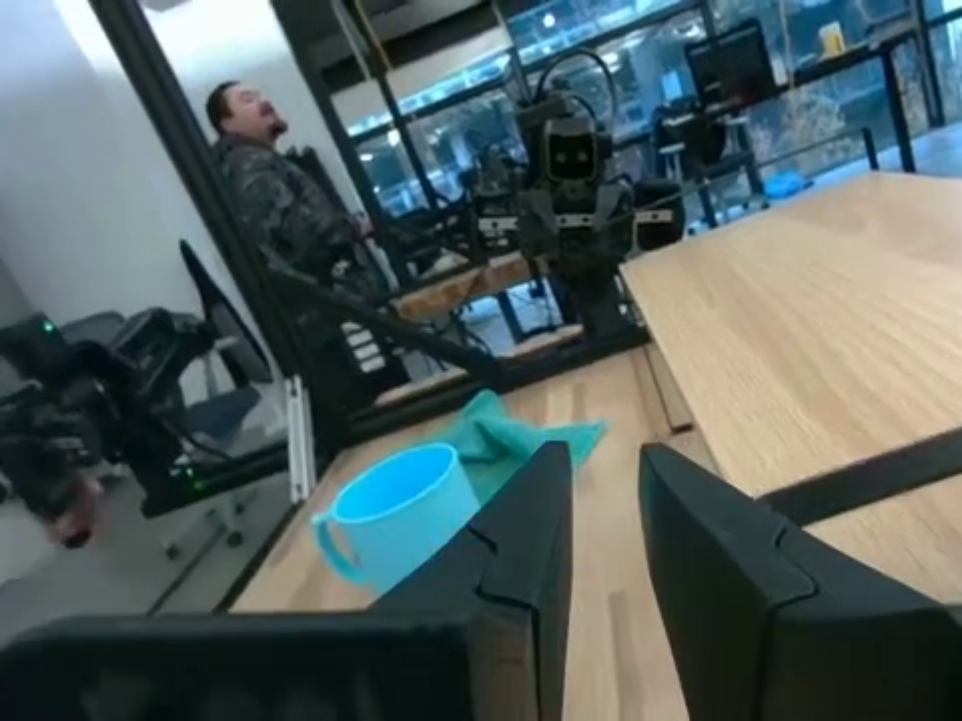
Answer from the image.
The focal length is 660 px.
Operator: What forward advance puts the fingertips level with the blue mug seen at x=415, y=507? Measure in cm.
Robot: 23.5
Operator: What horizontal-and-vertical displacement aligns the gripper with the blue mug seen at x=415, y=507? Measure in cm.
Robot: left 9.5, then down 16.2
